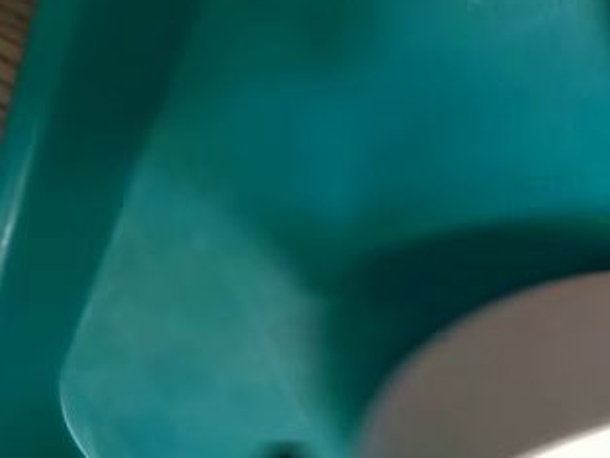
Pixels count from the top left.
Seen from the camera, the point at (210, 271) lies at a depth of 11.5 centimeters.
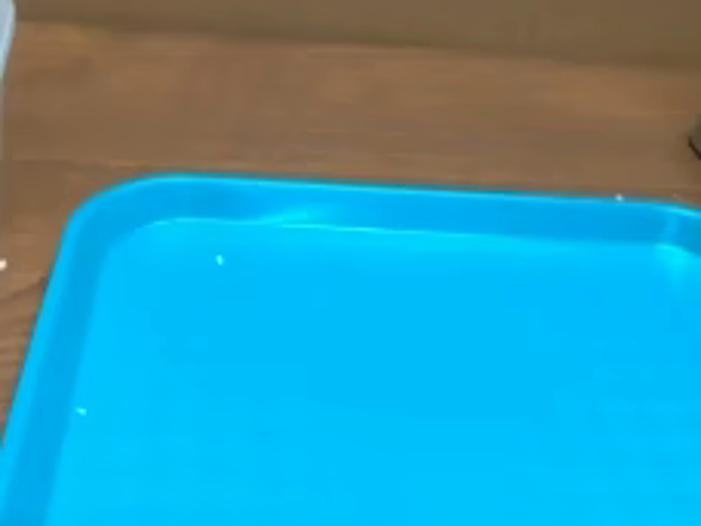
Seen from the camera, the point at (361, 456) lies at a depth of 33.1 centimeters.
